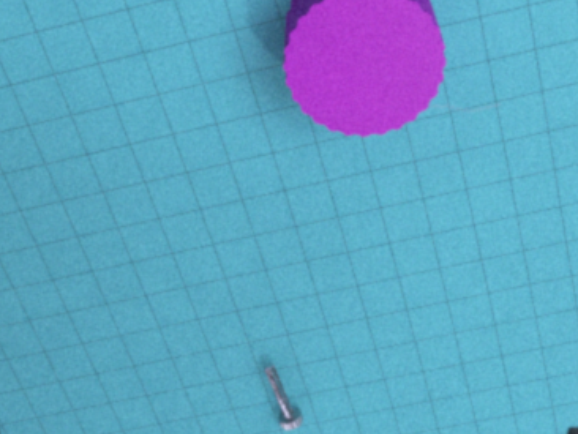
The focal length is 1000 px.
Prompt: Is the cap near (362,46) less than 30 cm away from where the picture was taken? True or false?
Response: true

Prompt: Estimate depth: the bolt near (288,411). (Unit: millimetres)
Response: The bolt near (288,411) sits about 292 mm away.

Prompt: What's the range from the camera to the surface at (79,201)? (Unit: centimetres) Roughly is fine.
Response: I'd say 26 cm.

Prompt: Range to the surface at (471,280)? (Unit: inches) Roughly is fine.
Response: 11 in from the camera.

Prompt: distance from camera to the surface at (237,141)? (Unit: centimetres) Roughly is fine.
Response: It's about 25 cm away.

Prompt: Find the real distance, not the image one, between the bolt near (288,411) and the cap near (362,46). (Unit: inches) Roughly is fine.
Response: Around 5 in.

